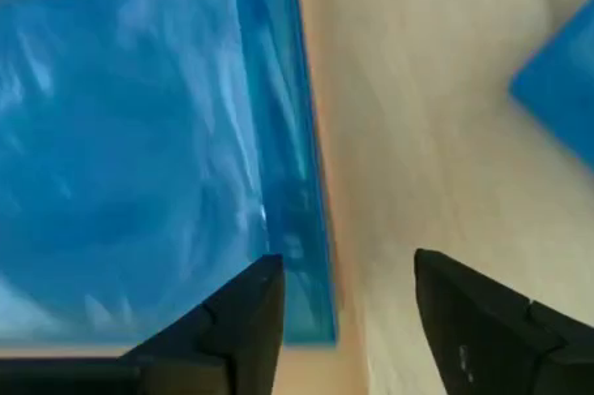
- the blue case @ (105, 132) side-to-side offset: left: 9.1 centimetres
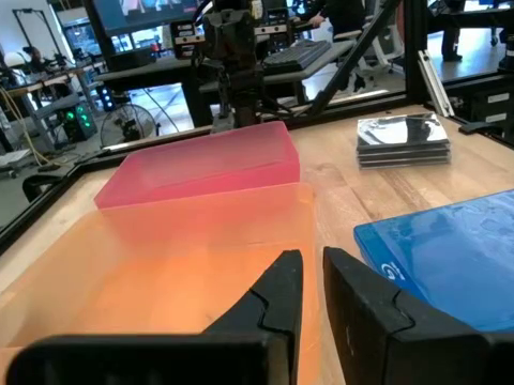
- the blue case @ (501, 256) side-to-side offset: right: 15.3 centimetres
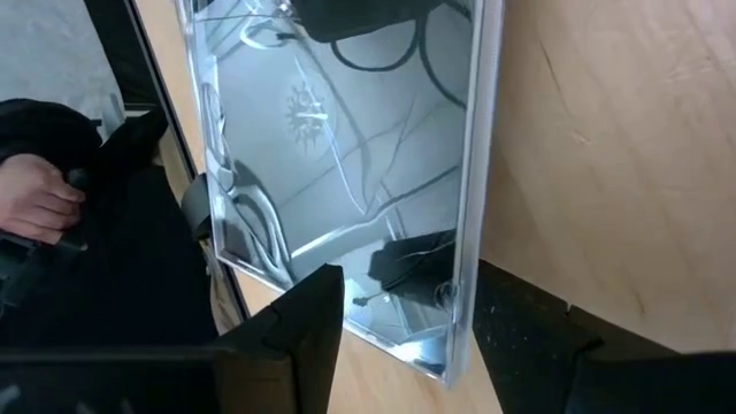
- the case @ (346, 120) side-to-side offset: left: 1.8 centimetres
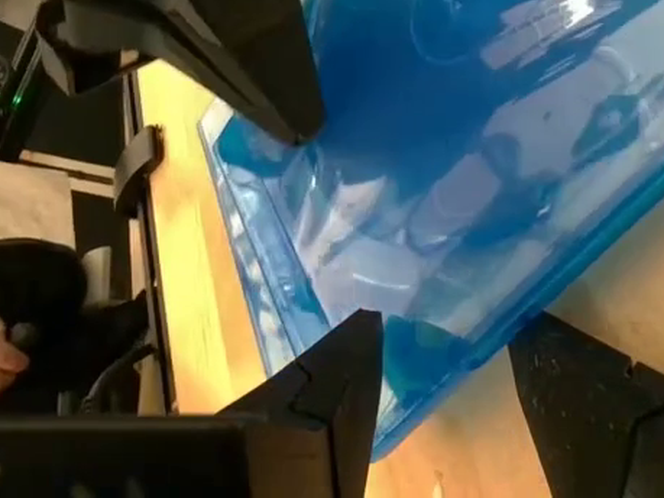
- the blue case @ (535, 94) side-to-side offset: right: 2.3 centimetres
